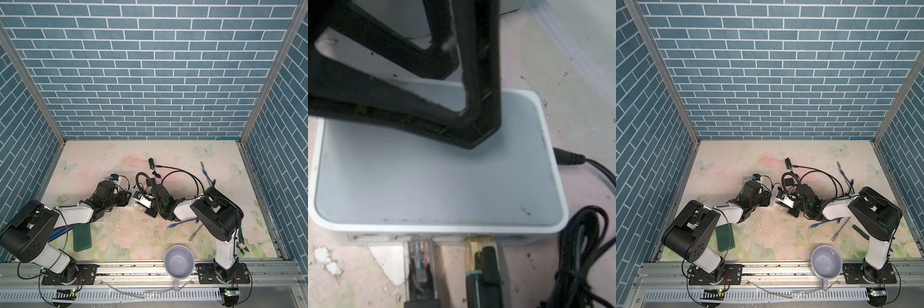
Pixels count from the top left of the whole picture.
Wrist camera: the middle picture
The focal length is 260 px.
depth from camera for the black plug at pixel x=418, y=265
97 millimeters
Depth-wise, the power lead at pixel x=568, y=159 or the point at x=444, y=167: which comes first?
the point at x=444, y=167
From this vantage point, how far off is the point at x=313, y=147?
118 millimeters
